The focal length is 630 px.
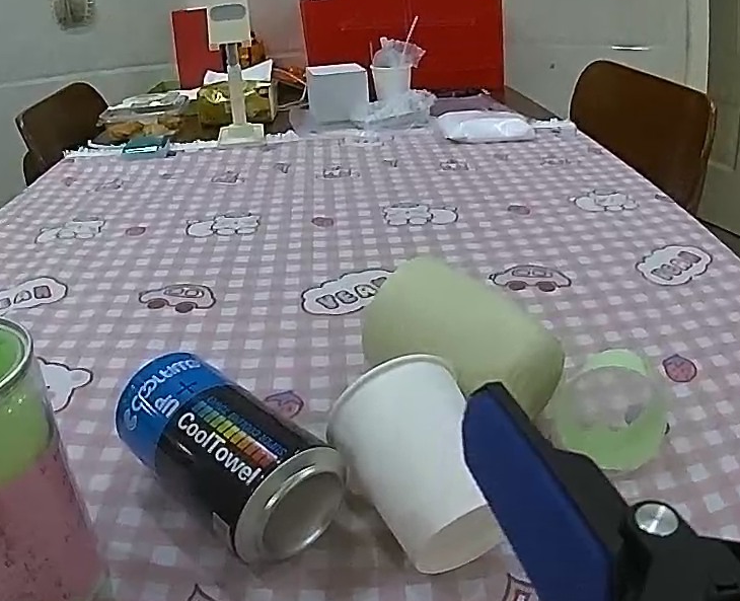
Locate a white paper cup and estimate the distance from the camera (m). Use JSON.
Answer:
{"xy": [409, 467], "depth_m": 0.269}

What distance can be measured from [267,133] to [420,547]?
82.6cm

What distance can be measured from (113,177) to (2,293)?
0.33 m

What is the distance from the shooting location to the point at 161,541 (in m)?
0.28

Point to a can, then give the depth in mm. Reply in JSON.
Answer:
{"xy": [236, 456], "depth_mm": 258}

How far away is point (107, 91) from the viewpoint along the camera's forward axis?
1.35m

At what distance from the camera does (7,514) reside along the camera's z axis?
0.633 ft

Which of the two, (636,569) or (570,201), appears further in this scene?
(570,201)

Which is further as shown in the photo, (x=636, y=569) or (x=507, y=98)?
(x=507, y=98)

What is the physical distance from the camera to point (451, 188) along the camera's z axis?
2.370 ft

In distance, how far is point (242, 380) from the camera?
0.41 metres

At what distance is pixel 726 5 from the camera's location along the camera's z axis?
195.5 cm

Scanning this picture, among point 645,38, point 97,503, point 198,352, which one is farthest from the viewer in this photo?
point 645,38

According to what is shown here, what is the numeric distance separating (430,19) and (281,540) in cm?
110.7

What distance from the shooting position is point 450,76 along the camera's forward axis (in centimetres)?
120.9

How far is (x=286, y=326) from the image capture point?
0.47 m

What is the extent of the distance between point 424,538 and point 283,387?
0.18m

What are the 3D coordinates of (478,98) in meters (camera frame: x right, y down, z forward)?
(0.216, -0.368, 1.130)

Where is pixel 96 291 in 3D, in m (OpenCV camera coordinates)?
(-0.237, -0.005, 0.511)
